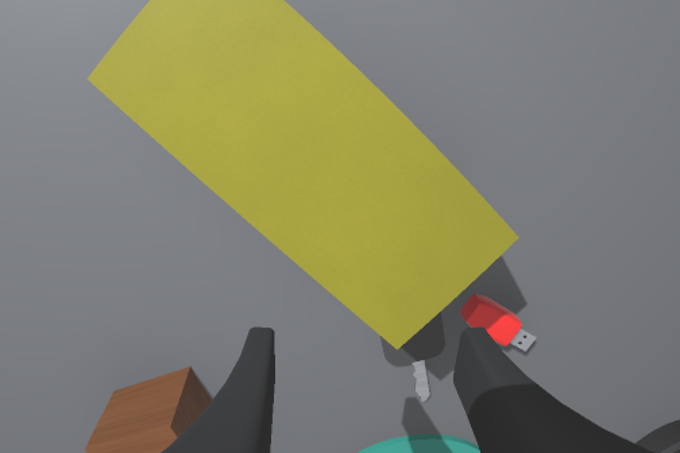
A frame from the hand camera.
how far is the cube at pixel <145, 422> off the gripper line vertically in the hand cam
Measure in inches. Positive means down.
+3.1
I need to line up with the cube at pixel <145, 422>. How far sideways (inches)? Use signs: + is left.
+3.1
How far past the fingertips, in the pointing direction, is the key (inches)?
3.9
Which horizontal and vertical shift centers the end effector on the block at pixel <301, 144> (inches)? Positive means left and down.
(+0.5, -1.4)
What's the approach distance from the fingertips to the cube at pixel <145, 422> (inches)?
2.7
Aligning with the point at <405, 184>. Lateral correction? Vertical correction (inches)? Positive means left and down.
(-0.6, -1.0)
